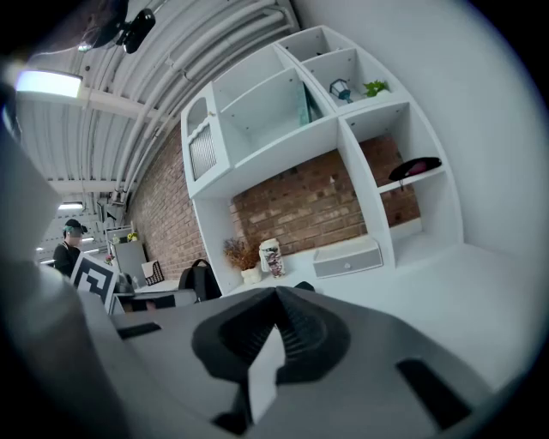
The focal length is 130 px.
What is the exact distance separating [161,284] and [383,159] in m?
2.46

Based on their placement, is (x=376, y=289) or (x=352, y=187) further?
(x=352, y=187)

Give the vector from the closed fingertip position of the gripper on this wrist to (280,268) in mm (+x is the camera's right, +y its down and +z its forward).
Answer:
(29, 165, 473)

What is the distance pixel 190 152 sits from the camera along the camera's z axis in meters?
0.55

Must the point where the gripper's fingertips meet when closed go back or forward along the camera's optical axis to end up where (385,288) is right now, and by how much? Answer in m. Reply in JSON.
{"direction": "forward", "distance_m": 0.151}

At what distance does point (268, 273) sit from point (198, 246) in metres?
0.74

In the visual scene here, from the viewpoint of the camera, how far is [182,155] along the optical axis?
1.06 meters

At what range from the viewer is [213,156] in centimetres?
49.0

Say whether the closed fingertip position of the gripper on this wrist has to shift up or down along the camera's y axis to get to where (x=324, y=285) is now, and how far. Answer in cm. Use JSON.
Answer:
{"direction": "down", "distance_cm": 16.5}

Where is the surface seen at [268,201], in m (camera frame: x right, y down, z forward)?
(-0.042, -0.122, 0.755)

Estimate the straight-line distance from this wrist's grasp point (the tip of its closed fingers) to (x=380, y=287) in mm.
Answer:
354

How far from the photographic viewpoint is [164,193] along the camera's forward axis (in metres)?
1.25

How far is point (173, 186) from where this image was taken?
1.15m

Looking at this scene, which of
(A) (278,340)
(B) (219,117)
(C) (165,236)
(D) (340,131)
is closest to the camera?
(A) (278,340)

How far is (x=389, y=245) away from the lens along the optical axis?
295 millimetres

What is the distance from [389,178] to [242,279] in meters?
0.85

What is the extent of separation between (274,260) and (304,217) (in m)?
0.28

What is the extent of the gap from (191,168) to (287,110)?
1.905ft

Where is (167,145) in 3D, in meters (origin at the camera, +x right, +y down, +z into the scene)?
(-1.350, -0.955, 1.196)

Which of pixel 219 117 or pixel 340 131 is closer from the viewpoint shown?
pixel 340 131

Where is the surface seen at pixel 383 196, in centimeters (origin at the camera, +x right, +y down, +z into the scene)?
(52.8, -12.3, 52.3)

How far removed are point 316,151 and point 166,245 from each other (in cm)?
184.2

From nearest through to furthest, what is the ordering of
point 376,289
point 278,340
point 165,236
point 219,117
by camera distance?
point 278,340, point 376,289, point 219,117, point 165,236

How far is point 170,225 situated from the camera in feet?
4.05

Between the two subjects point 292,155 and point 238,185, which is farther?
point 238,185

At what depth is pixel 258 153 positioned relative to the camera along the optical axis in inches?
16.53

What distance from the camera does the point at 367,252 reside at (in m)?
0.38
